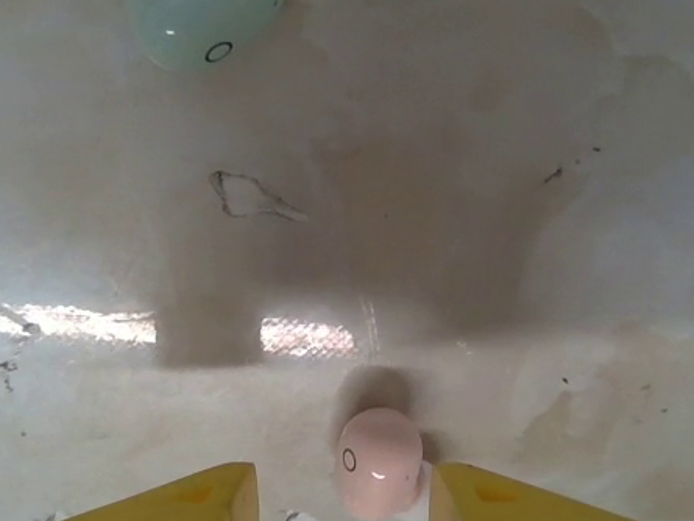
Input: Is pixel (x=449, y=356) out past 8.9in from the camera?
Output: No.
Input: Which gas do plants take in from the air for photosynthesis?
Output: Carbon dioxide
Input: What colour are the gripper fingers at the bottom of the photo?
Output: The gripper fingers are yellow.
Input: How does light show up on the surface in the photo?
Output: Bright glare reflects off the shiny surface on the left side.
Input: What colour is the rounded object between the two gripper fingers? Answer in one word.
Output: Pink
